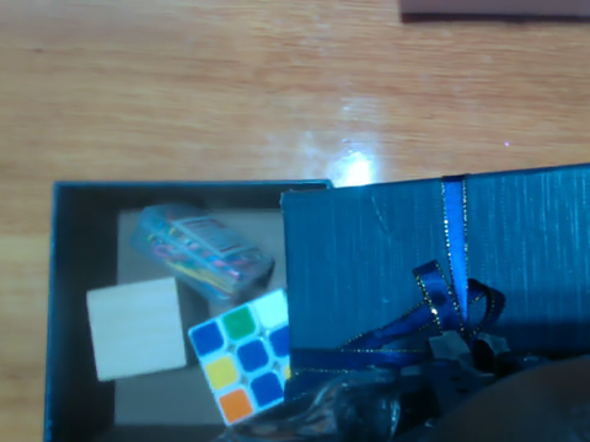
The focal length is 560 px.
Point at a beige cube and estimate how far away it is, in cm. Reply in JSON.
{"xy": [133, 308], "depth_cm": 30.6}
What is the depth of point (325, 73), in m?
0.367
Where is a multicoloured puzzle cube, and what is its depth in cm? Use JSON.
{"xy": [242, 339], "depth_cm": 29.8}
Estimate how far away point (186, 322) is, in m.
0.312
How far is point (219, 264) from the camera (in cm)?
30.6
